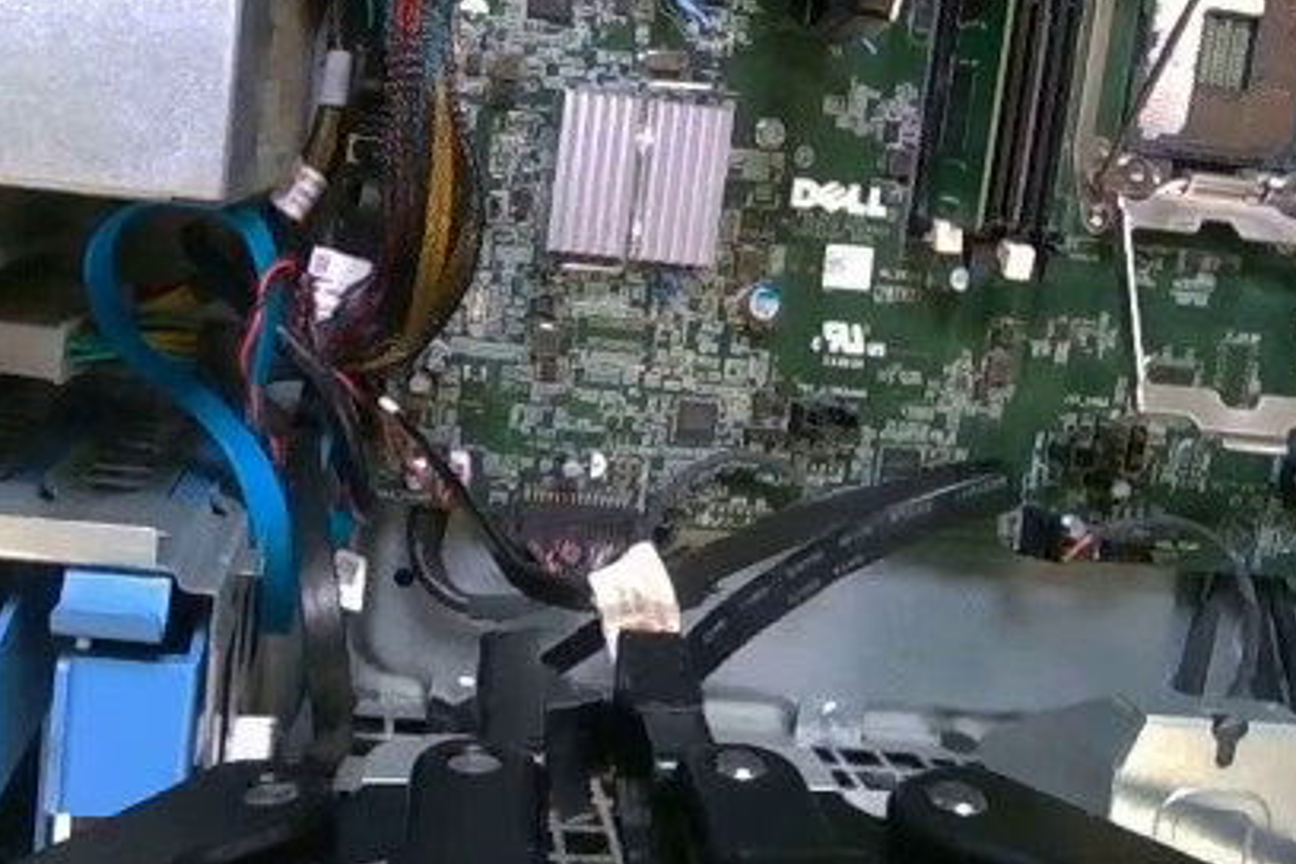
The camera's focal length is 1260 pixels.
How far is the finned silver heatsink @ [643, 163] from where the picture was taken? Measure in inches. roughly 12.4 in
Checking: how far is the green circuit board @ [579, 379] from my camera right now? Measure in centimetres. roughly 33.0 cm
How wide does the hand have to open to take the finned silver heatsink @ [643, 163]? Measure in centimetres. roughly 4.3 cm
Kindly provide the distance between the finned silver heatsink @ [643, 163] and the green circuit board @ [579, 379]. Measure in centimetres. roughly 5.9 cm
